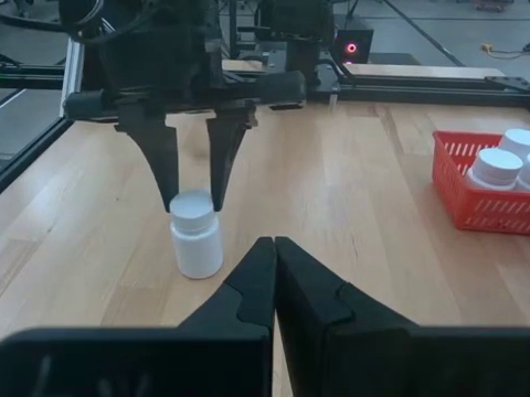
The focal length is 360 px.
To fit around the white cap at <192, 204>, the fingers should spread 32 mm.
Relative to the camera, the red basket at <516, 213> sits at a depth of 330 mm.
